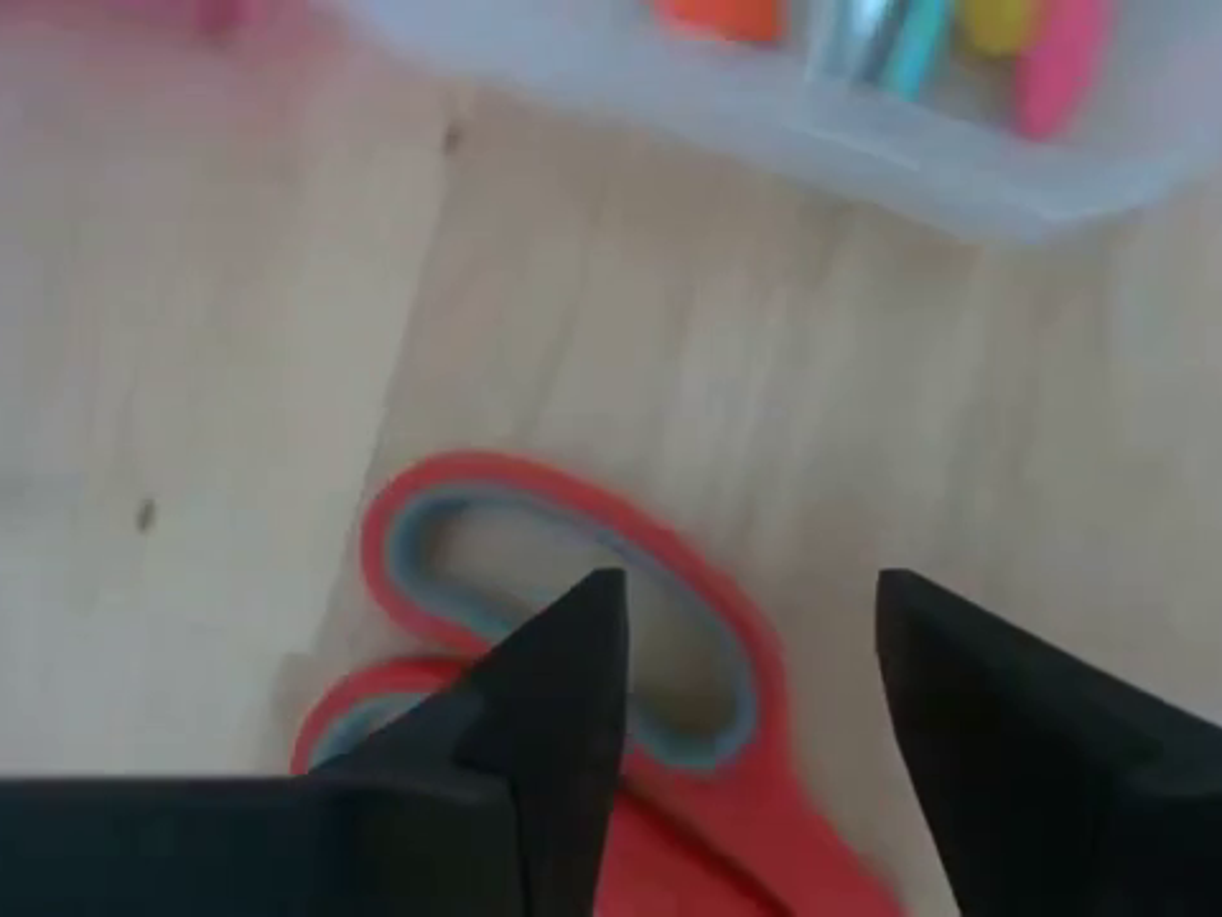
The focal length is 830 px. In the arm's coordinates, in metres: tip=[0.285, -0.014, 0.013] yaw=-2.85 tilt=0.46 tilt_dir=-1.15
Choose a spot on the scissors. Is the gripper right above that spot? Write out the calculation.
Scissors: pixel (729, 849)
Where the gripper would land: (755, 604)
Gap right in the image ≈ -0.005 m
Gap up in the image ≈ -0.036 m
Image right, in the arm's axes = (cos(yaw), sin(yaw)) = (cos(-2.85), sin(-2.85)) = (-0.958, -0.287)
Image up, in the arm's axes = (-sin(yaw), cos(yaw)) = (0.287, -0.958)
Move = gap right × image right + gap up × image up = -0.005 × (-0.958, -0.287) + (-0.036) × (0.287, -0.958) = (-0.006, 0.036) m
Target = tip + move = (0.285, -0.014) + (-0.006, 0.036) = (0.279, 0.022) m
Length of the move = √((-0.006)² + 0.036²) = 0.036 m
Lined up (within 0.02 m)? 0.036 ≥ 0.02, so no
